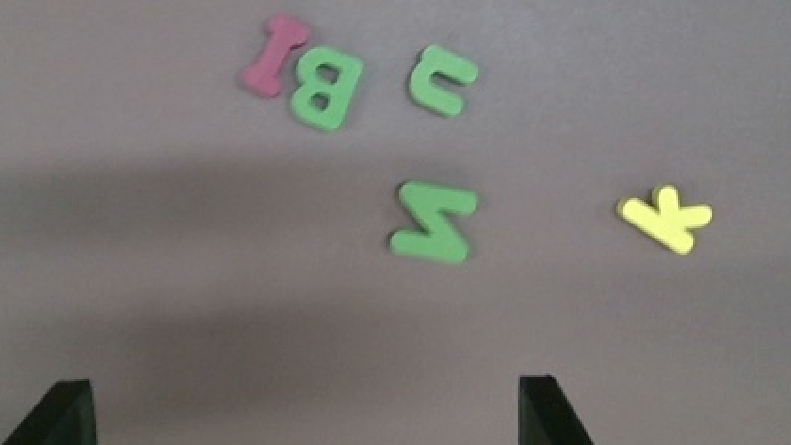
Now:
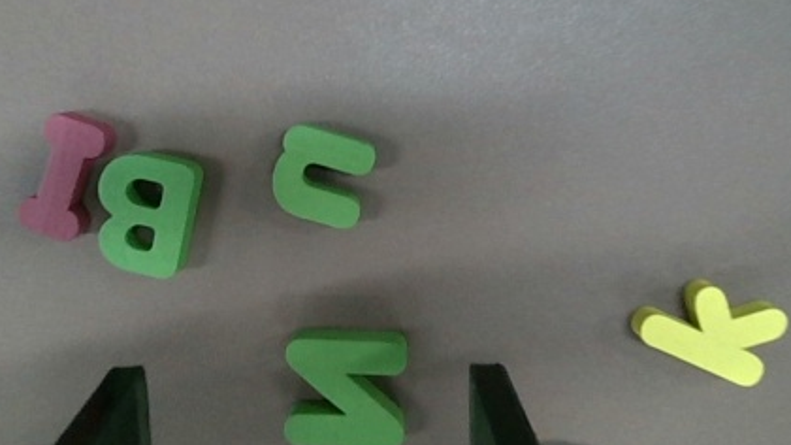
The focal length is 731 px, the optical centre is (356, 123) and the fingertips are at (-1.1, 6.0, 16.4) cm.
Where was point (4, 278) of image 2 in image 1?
[220, 116]
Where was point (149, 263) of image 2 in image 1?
[322, 119]
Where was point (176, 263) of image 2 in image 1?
[339, 121]
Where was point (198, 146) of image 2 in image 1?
[363, 47]
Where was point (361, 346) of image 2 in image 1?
[448, 193]
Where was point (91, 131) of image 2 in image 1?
[297, 29]
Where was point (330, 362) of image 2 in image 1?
[427, 201]
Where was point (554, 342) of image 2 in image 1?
[568, 210]
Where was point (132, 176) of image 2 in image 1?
[320, 61]
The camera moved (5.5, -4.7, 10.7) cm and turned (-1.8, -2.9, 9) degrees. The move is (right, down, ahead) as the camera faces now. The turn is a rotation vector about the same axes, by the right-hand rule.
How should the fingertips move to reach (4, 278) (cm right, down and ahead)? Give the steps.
In image 1: (220, 116)
Lens distortion: small
Without the rotation = (220, 116) rotated by (1.8, 2.9, -9) degrees = (257, 112)
Parallax in x = 257 - 4 = 253 px
Pixels from centre = 257 - 356 = -99 px
Depth = (focal length * move right - pixels from centre * move ahead) / parallax = (731 * 5.5 - (-99) * 10.7) / 253 = (4020.5 - (-1059.3)) / 253 = 5079.8 / 253 = 20.1 cm
Right of the camera = (x - centre x) * depth / focal length = (4 - 356) * 20.1 / 731 = -9.7 cm
Down from the camera = (y - centre y) * depth / focal length = (278 - 123) * 20.1 / 731 = 4.3 cm
From the fingertips = (right, down, depth) - fingertips = (-9.7, 4.3, 20.1) - (-1.1, 6.0, 16.4) = (-8.6, -1.7, 3.7) cm
Between the fingers? no
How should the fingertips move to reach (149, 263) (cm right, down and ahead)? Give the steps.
In image 1: (322, 119)
Lens distortion: small
Without the rotation = (322, 119) rotated by (1.8, 2.9, -9) degrees = (357, 99)
Parallax in x = 357 - 149 = 208 px
Pixels from centre = 357 - 356 = 1 px
Depth = (focal length * move right - pixels from centre * move ahead) / parallax = (731 * 5.5 - 1 * 10.7) / 208 = (4020.5 - 10.7) / 208 = 4009.8 / 208 = 19.3 cm
Right of the camera = (x - centre x) * depth / focal length = (149 - 356) * 19.3 / 731 = -5.5 cm
Down from the camera = (y - centre y) * depth / focal length = (263 - 123) * 19.3 / 731 = 3.7 cm
From the fingertips = (right, down, depth) - fingertips = (-5.5, 3.7, 19.3) - (-1.1, 6.0, 16.4) = (-4.4, -2.3, 2.9) cm
Between the fingers? no
